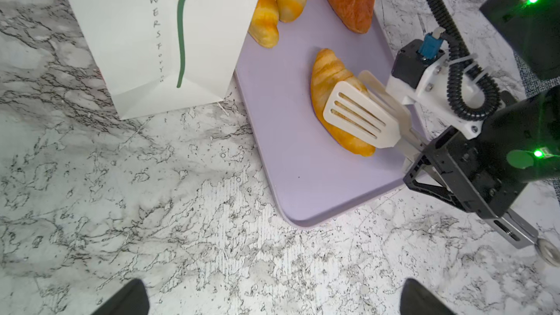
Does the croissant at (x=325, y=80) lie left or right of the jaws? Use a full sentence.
With the gripper as reference, the croissant at (x=325, y=80) sits to the right.
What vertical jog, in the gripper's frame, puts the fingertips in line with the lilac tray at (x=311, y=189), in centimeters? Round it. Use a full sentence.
For the arm to point straight at the lilac tray at (x=311, y=189), its up/down shift in gripper coordinates is 10 cm down.
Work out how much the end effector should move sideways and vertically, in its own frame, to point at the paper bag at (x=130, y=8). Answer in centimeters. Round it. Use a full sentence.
The sideways and vertical offset from the gripper's axis to the paper bag at (x=130, y=8) is 8 cm left and 9 cm up.
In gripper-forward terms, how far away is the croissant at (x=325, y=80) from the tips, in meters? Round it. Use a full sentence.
Projected onto the approach axis, the distance from the fingertips to the croissant at (x=325, y=80) comes to 0.27 m.
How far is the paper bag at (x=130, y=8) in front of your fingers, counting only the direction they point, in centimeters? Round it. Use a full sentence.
Along the tool axis, the paper bag at (x=130, y=8) sits beyond the tool tip by 11 cm.
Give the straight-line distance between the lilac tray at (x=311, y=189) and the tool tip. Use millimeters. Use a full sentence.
Right now, the lilac tray at (x=311, y=189) is 227 mm from the gripper tips.
